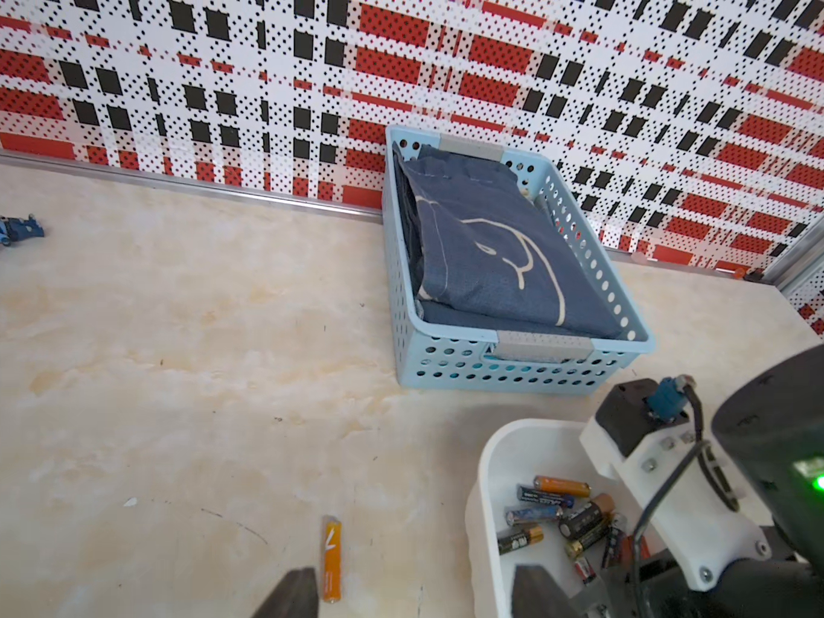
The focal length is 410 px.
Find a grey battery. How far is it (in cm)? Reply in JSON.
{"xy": [533, 496], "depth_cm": 31.0}
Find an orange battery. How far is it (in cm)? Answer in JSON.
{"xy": [332, 534], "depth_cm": 26.0}
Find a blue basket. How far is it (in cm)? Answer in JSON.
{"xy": [445, 355], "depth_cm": 31.8}
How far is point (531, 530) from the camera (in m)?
0.29
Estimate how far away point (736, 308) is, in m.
0.57
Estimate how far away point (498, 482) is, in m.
0.32
